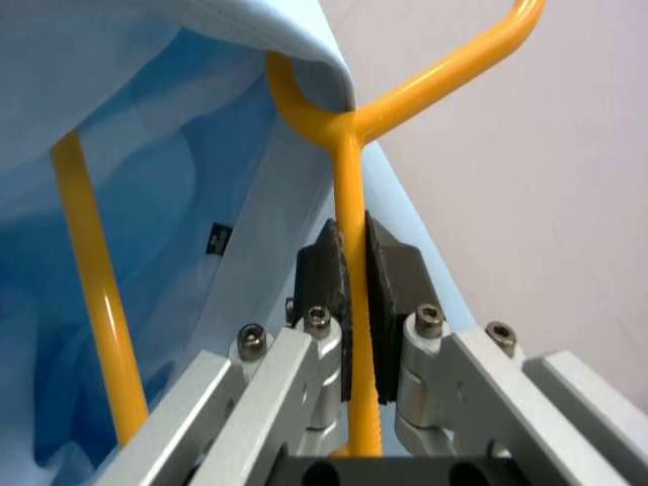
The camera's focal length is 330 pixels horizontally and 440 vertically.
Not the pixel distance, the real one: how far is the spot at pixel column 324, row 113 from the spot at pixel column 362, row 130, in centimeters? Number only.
1.8
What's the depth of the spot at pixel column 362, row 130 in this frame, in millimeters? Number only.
143
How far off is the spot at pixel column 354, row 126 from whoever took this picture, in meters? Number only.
0.142
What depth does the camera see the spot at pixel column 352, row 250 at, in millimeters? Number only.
133
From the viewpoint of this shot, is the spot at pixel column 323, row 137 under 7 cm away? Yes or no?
no
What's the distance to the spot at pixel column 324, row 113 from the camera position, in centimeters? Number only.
14.4
